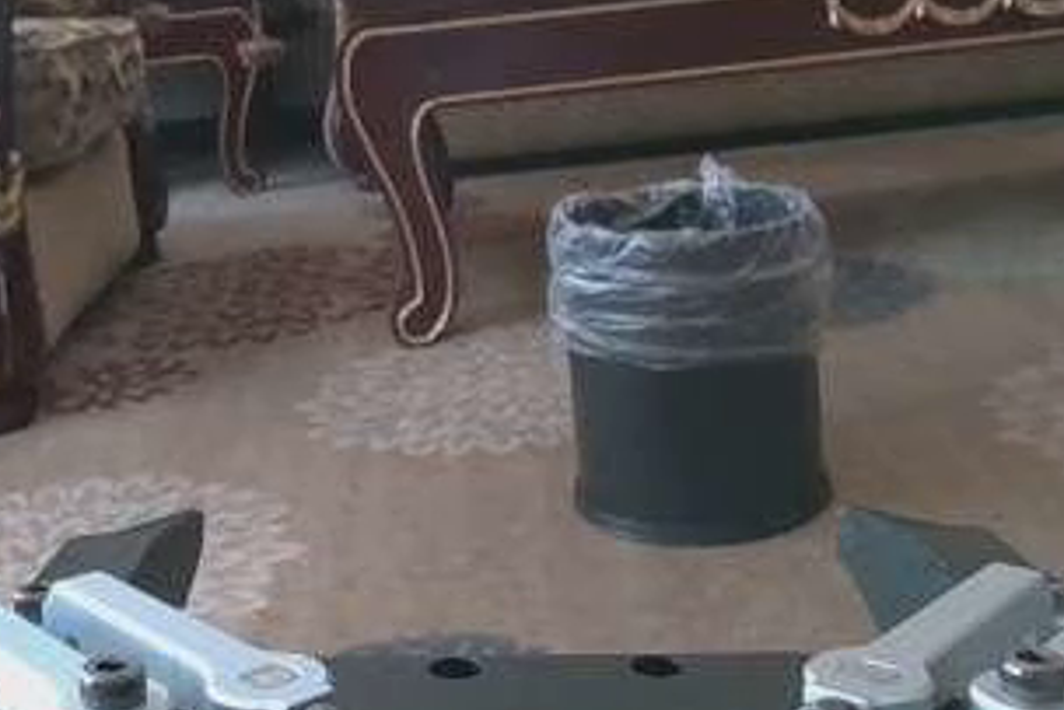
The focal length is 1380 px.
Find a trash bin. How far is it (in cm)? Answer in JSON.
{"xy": [684, 288], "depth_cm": 109.5}
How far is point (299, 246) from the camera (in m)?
2.461
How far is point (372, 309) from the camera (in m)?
1.976
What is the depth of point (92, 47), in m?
1.879
